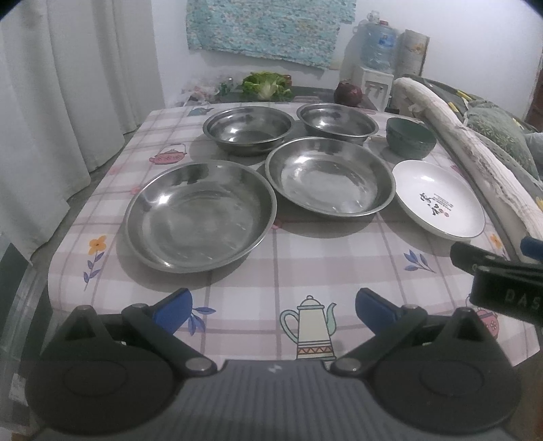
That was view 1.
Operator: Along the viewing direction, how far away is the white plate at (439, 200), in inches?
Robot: 14.3 inches
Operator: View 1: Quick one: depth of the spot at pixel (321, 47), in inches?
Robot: 65.6 inches
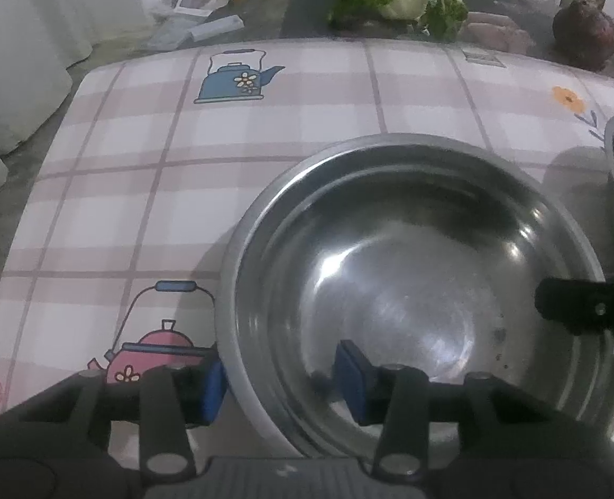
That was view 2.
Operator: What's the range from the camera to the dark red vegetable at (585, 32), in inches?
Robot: 14.1 inches
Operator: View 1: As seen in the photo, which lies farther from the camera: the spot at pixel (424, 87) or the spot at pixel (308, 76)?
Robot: the spot at pixel (308, 76)
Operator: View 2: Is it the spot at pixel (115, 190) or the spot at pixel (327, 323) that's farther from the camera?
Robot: the spot at pixel (115, 190)
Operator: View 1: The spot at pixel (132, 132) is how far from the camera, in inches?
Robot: 60.2 inches
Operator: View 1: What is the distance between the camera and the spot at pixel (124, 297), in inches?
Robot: 9.7 inches
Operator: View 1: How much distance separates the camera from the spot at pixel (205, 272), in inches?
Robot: 10.9 inches
